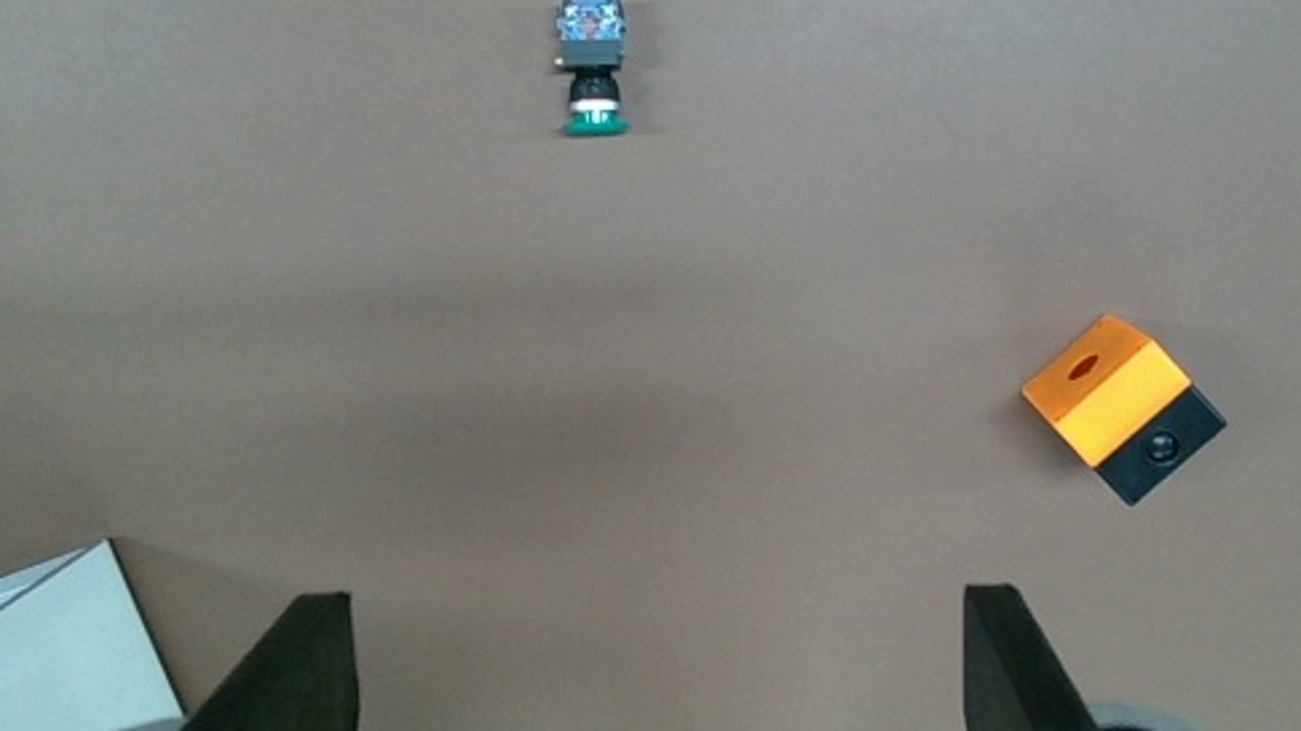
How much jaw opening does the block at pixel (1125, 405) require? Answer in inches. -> ~3.5 in
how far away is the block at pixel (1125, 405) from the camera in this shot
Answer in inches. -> ~22.2 in
